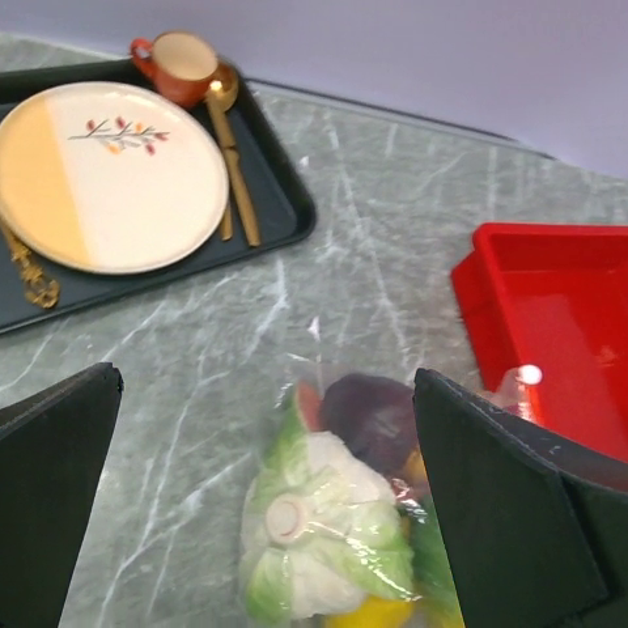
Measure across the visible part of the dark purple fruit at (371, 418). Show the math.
Physical size ~ 6.4 cm
Edges: (351, 451), (395, 380)
Size in the image = sqrt((395 - 351)**2 + (451 - 380)**2) = 84 px
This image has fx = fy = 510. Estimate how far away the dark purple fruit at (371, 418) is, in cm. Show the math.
Depth = focal length * physical size / size in the image = 510 * 6.4 / 84 = 38.9 cm
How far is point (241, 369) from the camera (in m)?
0.448
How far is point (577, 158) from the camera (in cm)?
72.6
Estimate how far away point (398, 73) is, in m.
0.592
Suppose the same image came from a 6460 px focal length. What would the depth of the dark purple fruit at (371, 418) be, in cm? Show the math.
Depth = focal length * physical size / size in the image = 6460 * 6.4 / 84 = 492.2 cm
